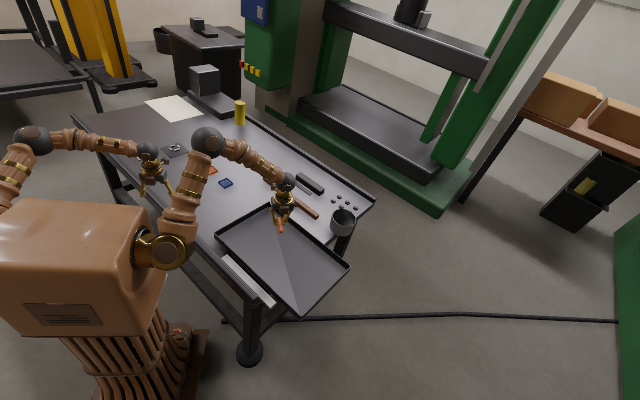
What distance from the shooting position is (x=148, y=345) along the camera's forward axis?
1033 mm

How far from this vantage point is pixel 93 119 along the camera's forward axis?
5.893ft

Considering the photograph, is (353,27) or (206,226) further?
(353,27)

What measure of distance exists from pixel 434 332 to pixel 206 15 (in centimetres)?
666.0

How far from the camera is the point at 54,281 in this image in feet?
2.152

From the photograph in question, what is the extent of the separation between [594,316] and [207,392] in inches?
122.42

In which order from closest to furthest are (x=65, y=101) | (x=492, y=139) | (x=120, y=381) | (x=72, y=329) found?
(x=72, y=329)
(x=120, y=381)
(x=492, y=139)
(x=65, y=101)

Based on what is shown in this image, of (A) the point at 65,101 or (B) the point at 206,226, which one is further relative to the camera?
(A) the point at 65,101

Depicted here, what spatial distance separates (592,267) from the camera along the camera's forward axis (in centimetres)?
292.6

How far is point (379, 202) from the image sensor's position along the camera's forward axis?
3041mm

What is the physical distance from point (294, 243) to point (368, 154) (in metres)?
2.244

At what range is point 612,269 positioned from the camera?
2.963 m

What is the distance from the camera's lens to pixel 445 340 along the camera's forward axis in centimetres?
204.0

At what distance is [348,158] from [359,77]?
10.838ft

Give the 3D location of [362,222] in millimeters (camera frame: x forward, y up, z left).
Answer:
(2767, -218, -411)

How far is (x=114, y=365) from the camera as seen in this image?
3.382 feet

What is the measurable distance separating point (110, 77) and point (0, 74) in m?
1.374

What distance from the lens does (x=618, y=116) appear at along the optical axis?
2.323m

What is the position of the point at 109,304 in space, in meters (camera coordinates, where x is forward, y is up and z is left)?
(0.738, -0.270, 0.543)

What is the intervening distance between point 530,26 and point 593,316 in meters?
2.466

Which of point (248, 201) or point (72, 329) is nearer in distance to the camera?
point (72, 329)

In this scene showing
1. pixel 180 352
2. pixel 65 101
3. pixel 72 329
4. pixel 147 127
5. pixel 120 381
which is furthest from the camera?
pixel 65 101

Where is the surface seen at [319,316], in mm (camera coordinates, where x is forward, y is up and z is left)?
(1959, -799, 3)
